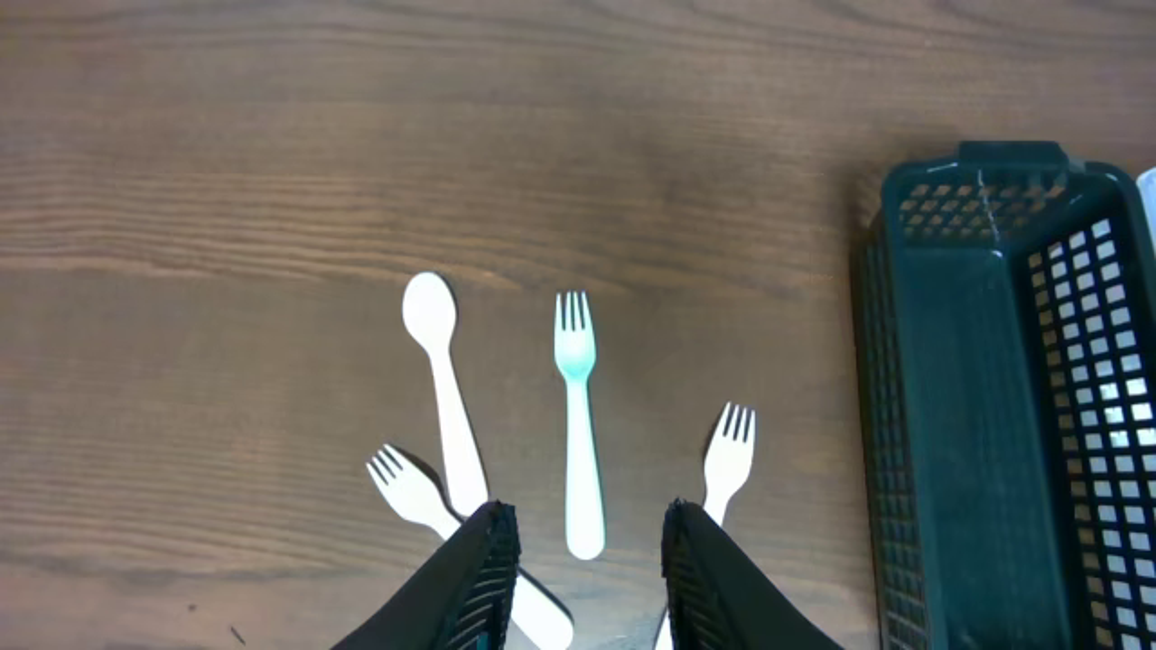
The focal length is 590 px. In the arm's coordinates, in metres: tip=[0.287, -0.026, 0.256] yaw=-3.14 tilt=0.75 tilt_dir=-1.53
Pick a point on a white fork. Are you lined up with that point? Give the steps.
White fork: at (407, 488)
Going straight down, the gripper lands at: (594, 511)
Offset right in the image ~ -0.112 m
Offset up in the image ~ 0.011 m
Image right, in the arm's axes = (cos(yaw), sin(yaw)) = (cos(-3.14), sin(-3.14)) = (-1.000, -0.002)
Image up, in the arm's axes = (-sin(yaw), cos(yaw)) = (0.002, -1.000)
Move = offset right * image right + offset up * image up = -0.112 * (-1.000, -0.002) + 0.011 * (0.002, -1.000) = (0.112, -0.011) m
New position = tip + move = (0.287, -0.026) + (0.112, -0.011) = (0.399, -0.037) m
Length of the move = sqrt(0.112**2 + (-0.011)**2) = 0.113 m
Lined up (within 0.02 m)? 0.113 >= 0.02, so no
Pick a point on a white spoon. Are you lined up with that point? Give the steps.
White spoon: at (427, 304)
Going straight down, the gripper lands at: (594, 511)
Offset right in the image ~ -0.111 m
Offset up in the image ~ 0.129 m
Image right, in the arm's axes = (cos(yaw), sin(yaw)) = (cos(-3.14), sin(-3.14)) = (-1.000, -0.002)
Image up, in the arm's axes = (-sin(yaw), cos(yaw)) = (0.002, -1.000)
Move = offset right * image right + offset up * image up = -0.111 * (-1.000, -0.002) + 0.129 * (0.002, -1.000) = (0.111, -0.129) m
New position = tip + move = (0.287, -0.026) + (0.111, -0.129) = (0.398, -0.155) m
Length of the move = sqrt(0.111**2 + (-0.129)**2) = 0.170 m
Lined up (within 0.02 m)? 0.170 >= 0.02, so no
